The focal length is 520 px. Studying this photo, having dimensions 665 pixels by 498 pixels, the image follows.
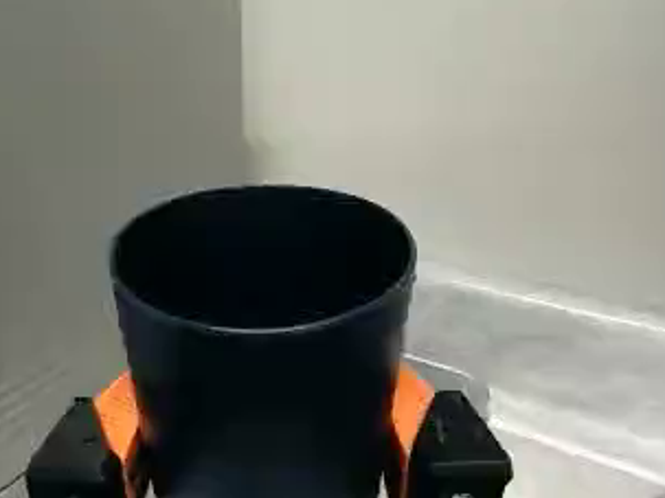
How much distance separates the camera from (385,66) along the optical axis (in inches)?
17.73

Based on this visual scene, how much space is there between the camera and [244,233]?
0.15 metres

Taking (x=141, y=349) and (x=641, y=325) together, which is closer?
(x=141, y=349)

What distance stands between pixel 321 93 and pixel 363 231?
0.37 meters

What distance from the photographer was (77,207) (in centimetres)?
30.9

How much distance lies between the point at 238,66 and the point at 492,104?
7.87 inches

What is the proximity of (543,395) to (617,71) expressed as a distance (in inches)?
9.76

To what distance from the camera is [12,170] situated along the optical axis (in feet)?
0.86

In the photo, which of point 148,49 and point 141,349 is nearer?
point 141,349

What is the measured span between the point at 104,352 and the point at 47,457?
0.27 m

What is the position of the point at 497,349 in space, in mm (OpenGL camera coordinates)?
(135, -86, -457)

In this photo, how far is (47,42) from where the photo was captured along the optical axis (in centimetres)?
26.7

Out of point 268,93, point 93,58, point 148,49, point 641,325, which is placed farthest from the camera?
point 268,93

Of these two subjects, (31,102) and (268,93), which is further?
(268,93)

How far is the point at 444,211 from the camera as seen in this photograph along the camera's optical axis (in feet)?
1.53

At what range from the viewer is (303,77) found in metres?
0.48

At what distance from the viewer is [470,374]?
1.543 ft

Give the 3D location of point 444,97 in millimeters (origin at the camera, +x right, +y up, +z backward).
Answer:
(86, 118, -438)

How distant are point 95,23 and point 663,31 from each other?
35.3 cm

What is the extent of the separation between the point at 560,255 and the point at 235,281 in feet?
1.16

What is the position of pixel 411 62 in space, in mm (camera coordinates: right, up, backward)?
(60, 148, -441)

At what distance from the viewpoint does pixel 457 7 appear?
1.362ft

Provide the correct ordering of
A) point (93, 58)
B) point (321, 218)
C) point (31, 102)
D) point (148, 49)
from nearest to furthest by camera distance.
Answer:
point (321, 218)
point (31, 102)
point (93, 58)
point (148, 49)
